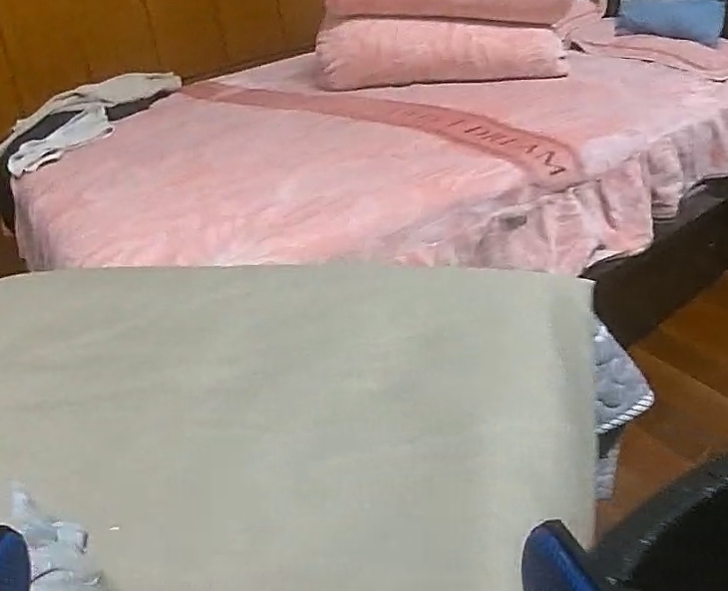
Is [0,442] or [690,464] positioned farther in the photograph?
[690,464]

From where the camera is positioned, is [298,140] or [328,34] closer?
[298,140]

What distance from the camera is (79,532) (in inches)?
10.05

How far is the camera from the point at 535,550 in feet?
0.344

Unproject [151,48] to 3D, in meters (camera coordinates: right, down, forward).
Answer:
(-1.099, -1.364, 2.985)

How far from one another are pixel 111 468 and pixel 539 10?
1333mm

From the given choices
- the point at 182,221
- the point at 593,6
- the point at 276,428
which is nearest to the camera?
the point at 276,428

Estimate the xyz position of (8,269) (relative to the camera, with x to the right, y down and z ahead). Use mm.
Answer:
(-1391, -129, 2131)

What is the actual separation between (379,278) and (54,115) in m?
1.560

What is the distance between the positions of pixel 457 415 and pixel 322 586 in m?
0.124

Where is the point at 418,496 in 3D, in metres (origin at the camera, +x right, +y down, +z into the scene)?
(0.027, 0.093, 0.276)

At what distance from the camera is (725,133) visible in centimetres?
119.8

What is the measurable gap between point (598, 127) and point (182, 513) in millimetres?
990

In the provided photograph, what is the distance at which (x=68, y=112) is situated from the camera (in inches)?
64.23

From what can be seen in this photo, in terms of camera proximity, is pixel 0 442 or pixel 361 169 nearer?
pixel 0 442

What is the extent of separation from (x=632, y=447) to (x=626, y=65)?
1.041 meters

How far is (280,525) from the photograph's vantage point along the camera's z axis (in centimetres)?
26.7

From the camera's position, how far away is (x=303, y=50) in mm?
3516

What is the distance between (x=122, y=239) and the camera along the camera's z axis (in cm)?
73.6

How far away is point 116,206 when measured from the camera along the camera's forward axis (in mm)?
873

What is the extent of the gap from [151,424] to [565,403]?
242mm

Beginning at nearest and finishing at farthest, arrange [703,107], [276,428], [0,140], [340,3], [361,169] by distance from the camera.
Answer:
[276,428] < [361,169] < [703,107] < [340,3] < [0,140]

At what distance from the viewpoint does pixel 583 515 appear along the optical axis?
0.884 ft
